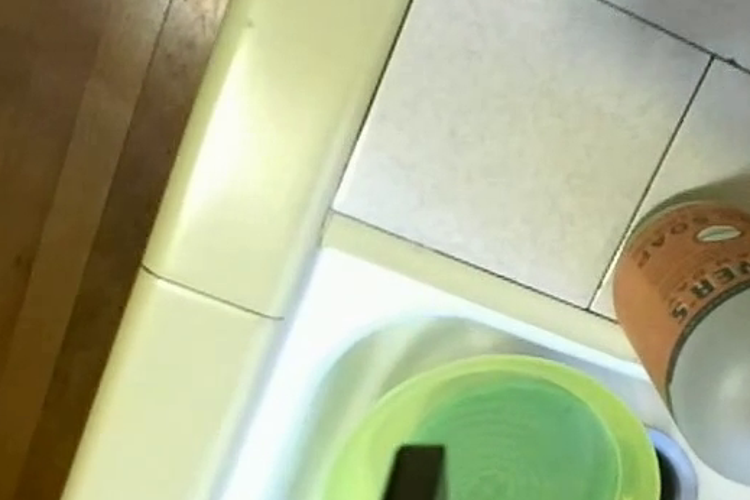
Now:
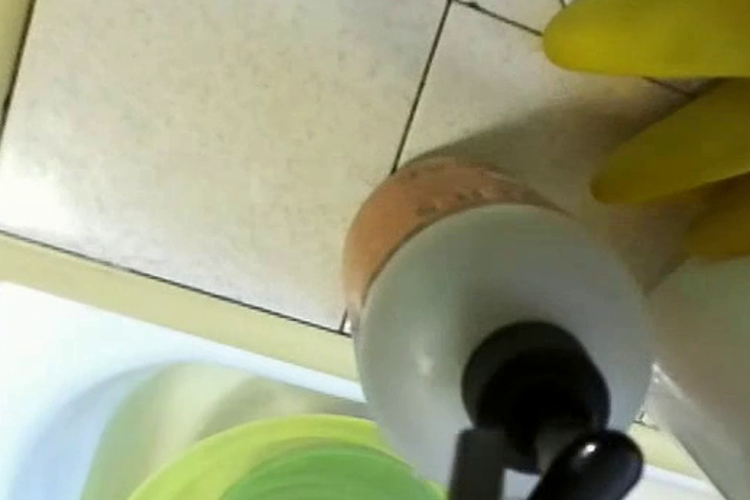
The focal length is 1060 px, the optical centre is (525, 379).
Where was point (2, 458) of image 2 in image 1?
[304, 382]
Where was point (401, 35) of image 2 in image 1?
[670, 82]
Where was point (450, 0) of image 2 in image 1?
[713, 57]
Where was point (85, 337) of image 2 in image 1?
[383, 295]
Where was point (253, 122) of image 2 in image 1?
[546, 143]
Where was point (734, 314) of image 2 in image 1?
out of view
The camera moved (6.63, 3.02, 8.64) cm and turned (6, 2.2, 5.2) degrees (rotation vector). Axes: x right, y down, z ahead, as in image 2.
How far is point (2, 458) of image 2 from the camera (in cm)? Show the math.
In image 1: (304, 382)
Lens distortion: small
Without the rotation = (304, 382) rotated by (-6, -2.2, -5.2) degrees = (266, 516)
Disparity in x = 266 - 2 = 264 px
Pixels from centre = 266 - 525 = -259 px
Depth = (focal length · move right - pixels from centre · move ahead) / disparity = (1060 · 6.63 - (-259) · 8.64) / 264 = (7027.8 - (-2237.76)) / 264 = 9265.56 / 264 = 35.1 cm
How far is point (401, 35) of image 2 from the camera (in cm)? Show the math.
In image 1: (670, 82)
Lens distortion: small
Without the rotation = (670, 82) rotated by (-6, -2.2, -5.2) degrees = (604, 190)
Disparity in x = 604 - 401 = 203 px
Pixels from centre = 604 - 525 = 79 px
Depth = (focal length · move right - pixels from centre · move ahead) / disparity = (1060 · 6.63 - 79 · 8.64) / 203 = (7027.8 - 682.56) / 203 = 6345.24 / 203 = 31.3 cm
